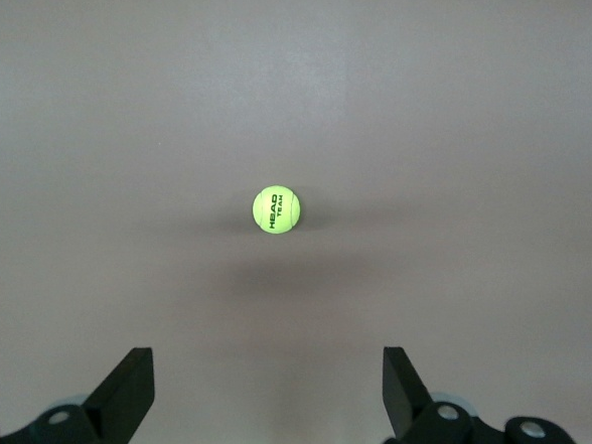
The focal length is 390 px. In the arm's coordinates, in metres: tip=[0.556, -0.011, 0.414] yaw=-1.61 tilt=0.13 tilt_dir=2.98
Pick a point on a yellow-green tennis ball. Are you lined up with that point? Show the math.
Yellow-green tennis ball: at (276, 205)
Going straight down, the gripper lands at: (290, 193)
Gap right in the picture ≈ -0.020 m
Gap up in the picture ≈ -0.013 m
Picture right, in the arm's axes = (cos(yaw), sin(yaw)) = (cos(-1.61), sin(-1.61)) = (-0.039, -0.999)
Picture up, in the arm's axes = (-sin(yaw), cos(yaw)) = (0.999, -0.039)
Move = gap right × picture right + gap up × picture up = -0.020 × (-0.039, -0.999) + (-0.013) × (0.999, -0.039) = (-0.012, 0.020) m
Goal = tip + move = (0.556, -0.011) + (-0.012, 0.020) = (0.544, 0.009) m
Distance to move = √((-0.012)² + 0.020²) = 0.023 m
Lined up (within 0.02 m)? 0.023 ≥ 0.02, so no
